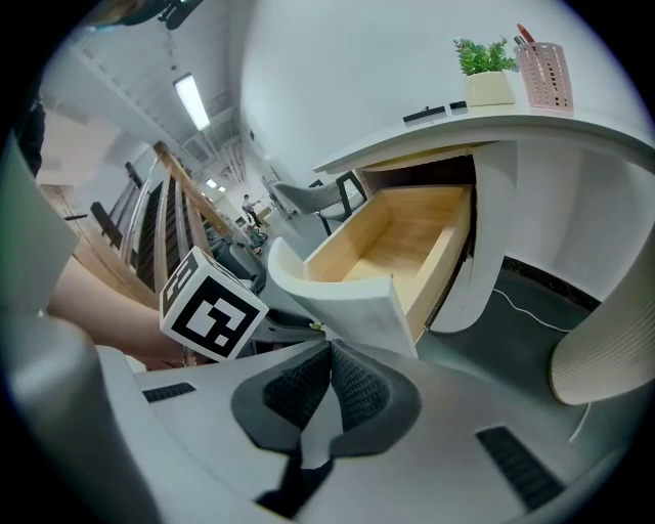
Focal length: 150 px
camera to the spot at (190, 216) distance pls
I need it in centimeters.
approx. 146 centimeters
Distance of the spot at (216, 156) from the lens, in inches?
approx. 119 inches
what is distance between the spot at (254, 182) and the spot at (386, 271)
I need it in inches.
approx. 192 inches
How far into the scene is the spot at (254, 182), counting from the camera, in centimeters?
approx. 395 centimeters
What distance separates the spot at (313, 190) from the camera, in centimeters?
approx. 83 centimeters
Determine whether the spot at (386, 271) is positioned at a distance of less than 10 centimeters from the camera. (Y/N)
N
